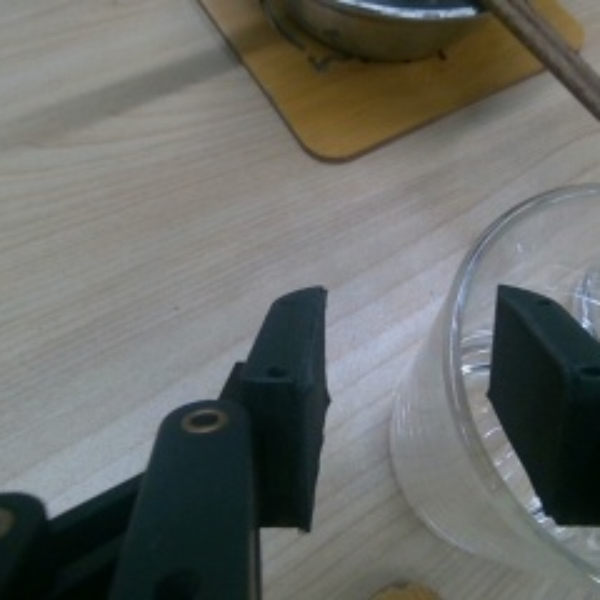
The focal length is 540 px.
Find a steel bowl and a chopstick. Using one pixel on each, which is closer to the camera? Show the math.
Steel bowl: pixel (378, 31), depth ~ 19.0 cm
Chopstick: pixel (598, 106), depth ~ 15.4 cm
Compare the depths: 15.4 < 19.0
Answer: chopstick
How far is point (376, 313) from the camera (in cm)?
18.1
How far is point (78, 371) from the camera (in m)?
0.162
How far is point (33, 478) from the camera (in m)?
0.150
